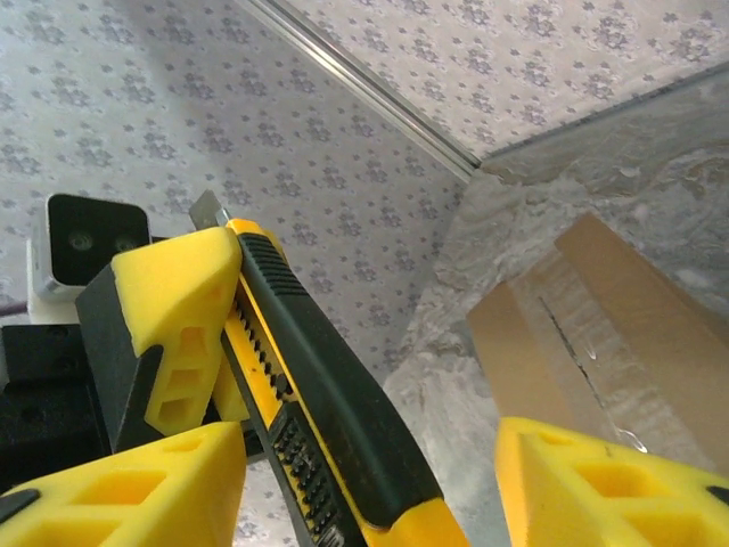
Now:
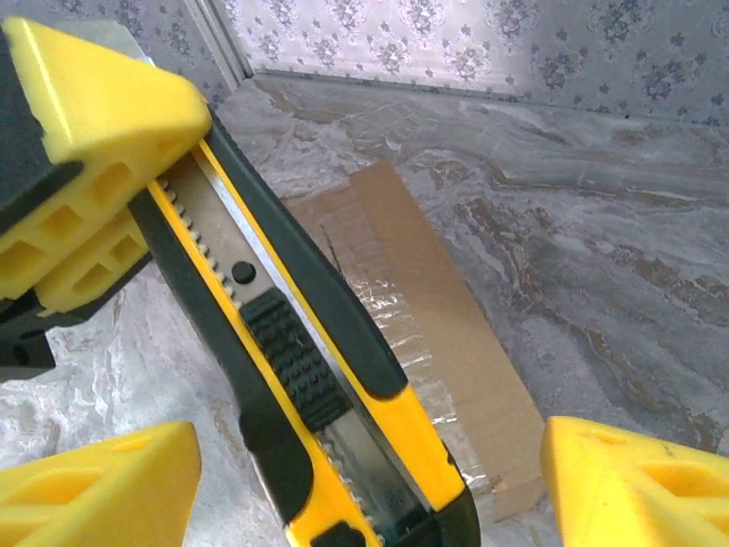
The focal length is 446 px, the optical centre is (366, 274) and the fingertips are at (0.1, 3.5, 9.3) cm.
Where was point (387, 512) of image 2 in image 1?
out of view
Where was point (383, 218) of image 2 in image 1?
[596, 273]
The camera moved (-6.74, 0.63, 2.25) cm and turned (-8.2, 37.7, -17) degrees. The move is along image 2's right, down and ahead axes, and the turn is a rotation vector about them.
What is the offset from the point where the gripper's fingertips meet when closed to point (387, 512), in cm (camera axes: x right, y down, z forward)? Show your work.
Same point in image 1: out of view, so can't triangulate
Depth: about 8.5 cm
Right of the camera = (x - centre x) * depth / focal length = (387 - 366) * 8.5 / 446 = 0.4 cm
Down from the camera = (y - centre y) * depth / focal length = (512 - 274) * 8.5 / 446 = 4.5 cm
Offset = (right, down, depth) - fingertips = (0.4, 4.5, 8.5) - (0.1, 3.5, 9.3) = (0.3, 1.0, -0.8) cm
Between the fingers? yes
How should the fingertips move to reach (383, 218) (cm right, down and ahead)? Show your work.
Same point in image 1: (596, 273)
Lens distortion: small
Corrected for the turn = (596, 273) rotated by (8.2, -37.7, 17) degrees = (288, 230)
Shift in x = 288 - 383 = -95 px
Pixels from centre = 288 - 366 = -78 px
Depth = (focal length * move right - pixels from centre * move ahead) / shift = (446 * (-6.74) - (-78) * 2.25) / (-95) = (-3006.04 - (-175.5)) / (-95) = -2830.54 / (-95) = 29.8 cm
Right of the camera = (x - centre x) * depth / focal length = (383 - 366) * 29.8 / 446 = 1.1 cm
Down from the camera = (y - centre y) * depth / focal length = (218 - 274) * 29.8 / 446 = -3.7 cm
Offset = (right, down, depth) - fingertips = (1.1, -3.7, 29.8) - (0.1, 3.5, 9.3) = (1.0, -7.2, 20.5) cm
Between the fingers? no
